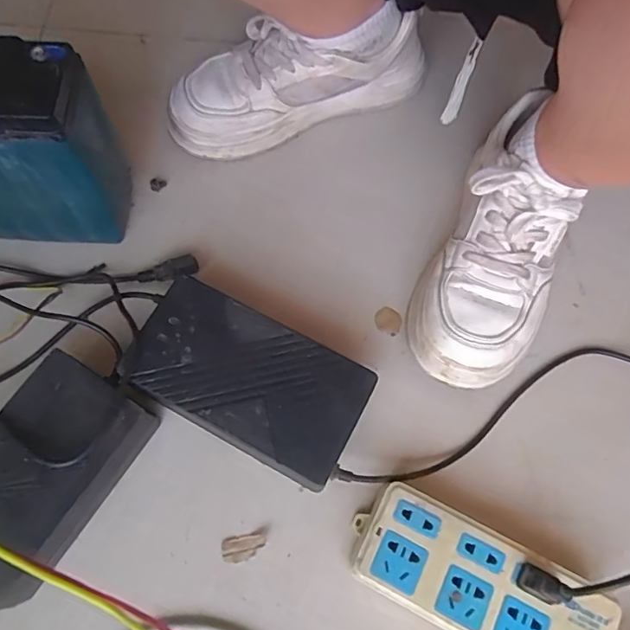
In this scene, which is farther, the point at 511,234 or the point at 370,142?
the point at 370,142

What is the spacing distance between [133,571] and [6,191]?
0.311m

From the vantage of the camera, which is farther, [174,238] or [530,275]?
[174,238]

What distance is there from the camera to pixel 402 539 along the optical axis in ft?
1.258

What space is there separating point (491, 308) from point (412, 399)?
4.00 inches

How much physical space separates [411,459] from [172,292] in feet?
0.784

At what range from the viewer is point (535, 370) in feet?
1.553

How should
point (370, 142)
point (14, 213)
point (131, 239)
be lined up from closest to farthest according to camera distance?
point (14, 213) → point (131, 239) → point (370, 142)

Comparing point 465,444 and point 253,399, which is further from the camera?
point 465,444

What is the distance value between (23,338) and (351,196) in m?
0.341

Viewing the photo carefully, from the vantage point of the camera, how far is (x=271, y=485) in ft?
1.388

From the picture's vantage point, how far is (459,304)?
425mm

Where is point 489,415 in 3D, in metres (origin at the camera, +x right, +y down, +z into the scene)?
(0.147, 0.088, 0.457)

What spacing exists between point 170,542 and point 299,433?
0.139m

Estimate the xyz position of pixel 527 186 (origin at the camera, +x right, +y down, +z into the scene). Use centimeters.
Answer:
(15.5, -9.3, 40.3)

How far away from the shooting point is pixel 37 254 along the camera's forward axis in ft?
1.564

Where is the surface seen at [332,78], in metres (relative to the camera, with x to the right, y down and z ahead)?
(0.014, -0.215, 0.491)

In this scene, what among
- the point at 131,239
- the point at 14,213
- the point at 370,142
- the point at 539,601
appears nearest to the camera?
the point at 539,601

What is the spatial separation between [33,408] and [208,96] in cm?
31.3

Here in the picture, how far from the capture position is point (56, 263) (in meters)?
0.473

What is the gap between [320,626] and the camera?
15.23 inches

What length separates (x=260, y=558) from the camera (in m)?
0.401

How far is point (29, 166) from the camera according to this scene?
37.3cm
